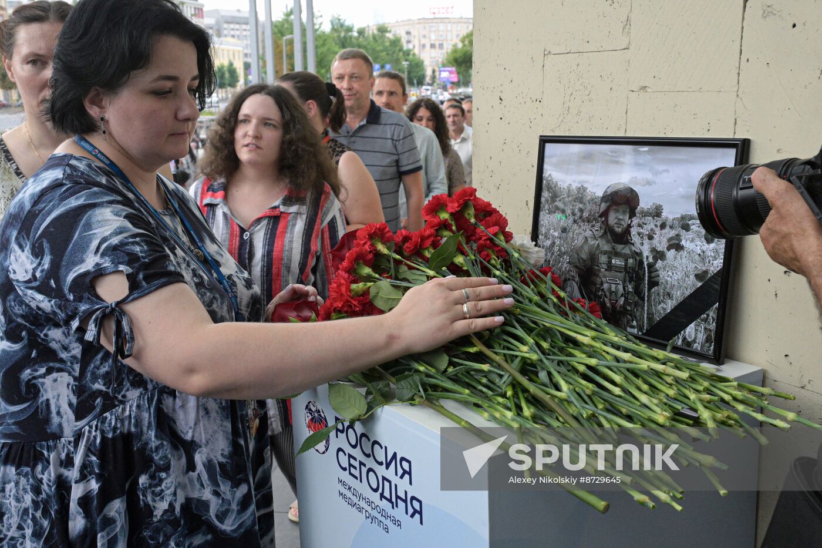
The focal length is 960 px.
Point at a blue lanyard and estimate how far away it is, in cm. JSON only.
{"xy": [162, 221], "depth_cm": 124.5}
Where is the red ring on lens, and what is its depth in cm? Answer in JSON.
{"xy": [712, 201], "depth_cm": 126.0}
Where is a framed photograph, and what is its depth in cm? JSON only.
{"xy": [638, 233], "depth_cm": 156.6}
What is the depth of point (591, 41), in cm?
170.0
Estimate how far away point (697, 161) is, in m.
1.495
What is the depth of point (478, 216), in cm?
136.2
